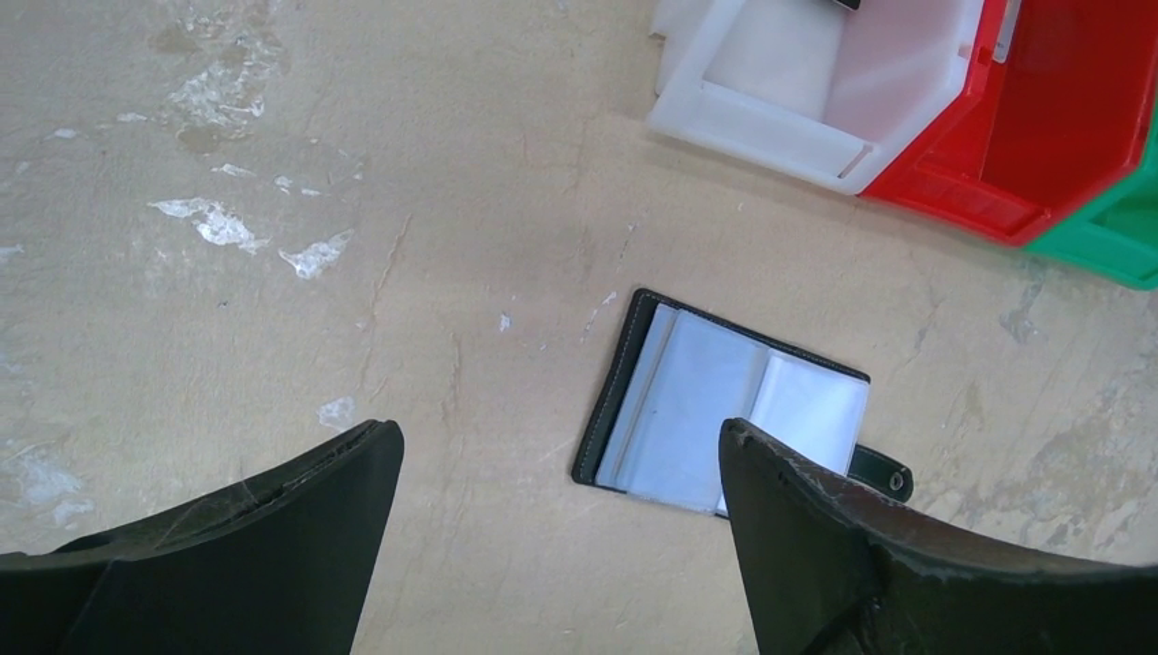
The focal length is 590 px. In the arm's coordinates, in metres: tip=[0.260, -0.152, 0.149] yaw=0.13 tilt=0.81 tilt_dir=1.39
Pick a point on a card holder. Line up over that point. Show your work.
Card holder: pixel (701, 371)
Going straight down, the gripper lands at: (481, 364)
Offset right in the image ~ 0.111 m
Offset up in the image ~ -0.005 m
Image right, in the arm's axes = (cos(yaw), sin(yaw)) = (cos(0.13), sin(0.13)) = (0.992, 0.130)
Image up, in the arm's axes = (-sin(yaw), cos(yaw)) = (-0.130, 0.992)
Move = offset right * image right + offset up * image up = 0.111 * (0.992, 0.130) + (-0.005) * (-0.130, 0.992) = (0.111, 0.009) m
Target = tip + move = (0.260, -0.152) + (0.111, 0.009) = (0.371, -0.143) m
Length of the move = sqrt(0.111**2 + 0.009**2) = 0.111 m
Lined up already (within 0.02 m)? 0.111 >= 0.02, so no
